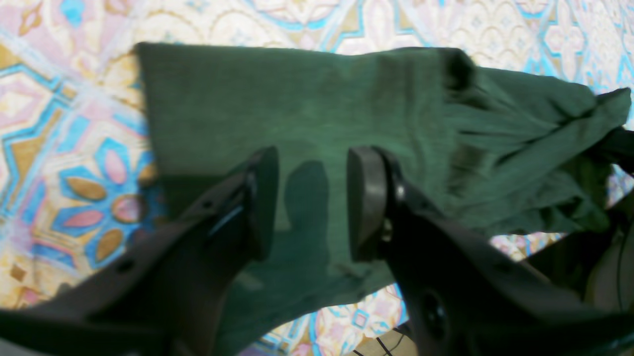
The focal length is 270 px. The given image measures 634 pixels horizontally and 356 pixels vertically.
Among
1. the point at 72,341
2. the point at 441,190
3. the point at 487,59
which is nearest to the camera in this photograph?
the point at 72,341

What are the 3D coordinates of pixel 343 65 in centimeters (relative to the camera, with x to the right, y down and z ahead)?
(1.4, -7.4, 17.0)

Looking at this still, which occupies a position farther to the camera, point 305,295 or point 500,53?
point 500,53

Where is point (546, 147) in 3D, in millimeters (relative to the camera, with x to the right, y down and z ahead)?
(202, -31, 240)

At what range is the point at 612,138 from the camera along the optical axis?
27.4cm

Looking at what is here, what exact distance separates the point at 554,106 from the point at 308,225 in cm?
26.0

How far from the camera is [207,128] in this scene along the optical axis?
0.490 ft

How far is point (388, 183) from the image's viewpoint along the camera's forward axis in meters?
0.09

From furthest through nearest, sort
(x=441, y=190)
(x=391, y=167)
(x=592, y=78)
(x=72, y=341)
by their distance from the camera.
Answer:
(x=592, y=78)
(x=441, y=190)
(x=391, y=167)
(x=72, y=341)

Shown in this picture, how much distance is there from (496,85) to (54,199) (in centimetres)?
30.8

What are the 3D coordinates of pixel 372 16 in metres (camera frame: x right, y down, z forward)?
(0.037, -0.120, 0.195)

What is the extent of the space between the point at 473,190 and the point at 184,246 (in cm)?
21.2

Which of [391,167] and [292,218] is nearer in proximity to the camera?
[391,167]

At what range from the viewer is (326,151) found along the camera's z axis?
16.9cm

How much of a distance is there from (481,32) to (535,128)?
98mm

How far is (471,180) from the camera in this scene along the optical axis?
21.0 cm

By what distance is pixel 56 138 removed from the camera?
13.5 cm

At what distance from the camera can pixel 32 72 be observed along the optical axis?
0.13 metres

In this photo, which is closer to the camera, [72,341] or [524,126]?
[72,341]

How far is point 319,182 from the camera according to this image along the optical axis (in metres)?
0.17

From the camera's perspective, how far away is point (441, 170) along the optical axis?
203mm

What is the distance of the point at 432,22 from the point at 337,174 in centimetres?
15.4
